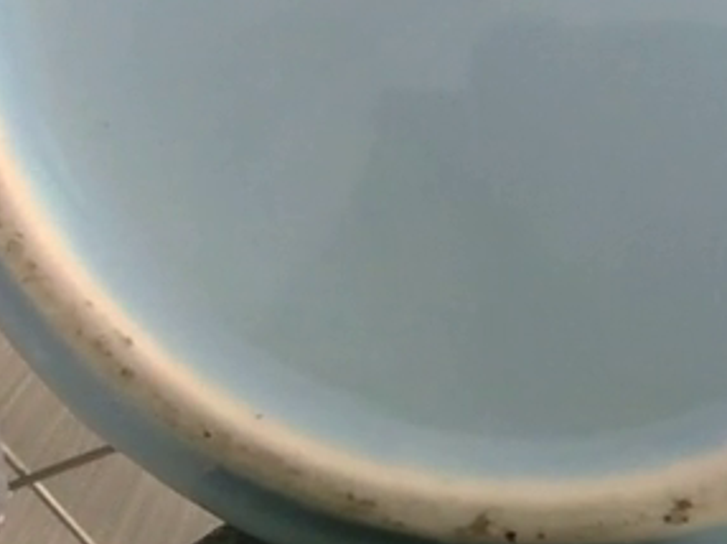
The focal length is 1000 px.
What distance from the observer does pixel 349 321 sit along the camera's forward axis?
0.071 meters

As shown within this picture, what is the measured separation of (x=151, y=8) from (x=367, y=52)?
0.053 feet

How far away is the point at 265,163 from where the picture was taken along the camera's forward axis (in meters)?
0.072

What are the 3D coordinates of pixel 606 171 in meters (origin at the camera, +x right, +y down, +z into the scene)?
(0.016, -0.007, 0.066)

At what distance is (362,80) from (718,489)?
3.7 centimetres

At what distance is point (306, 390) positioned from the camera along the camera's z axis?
0.072 meters

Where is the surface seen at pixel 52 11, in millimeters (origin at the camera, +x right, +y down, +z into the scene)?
(-22, -19, 75)

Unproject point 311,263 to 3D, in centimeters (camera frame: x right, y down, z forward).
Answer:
(-0.4, -0.1, 7.2)

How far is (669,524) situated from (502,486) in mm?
12

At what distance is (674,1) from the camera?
0.210 ft

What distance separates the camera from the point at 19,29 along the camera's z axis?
75mm

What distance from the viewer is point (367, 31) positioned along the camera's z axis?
2.73 inches

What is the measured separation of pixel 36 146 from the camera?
7.5 cm

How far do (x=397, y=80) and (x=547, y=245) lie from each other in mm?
15

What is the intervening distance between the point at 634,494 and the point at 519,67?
0.030m

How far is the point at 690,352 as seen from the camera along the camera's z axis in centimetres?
6.5

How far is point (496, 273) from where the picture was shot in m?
0.068
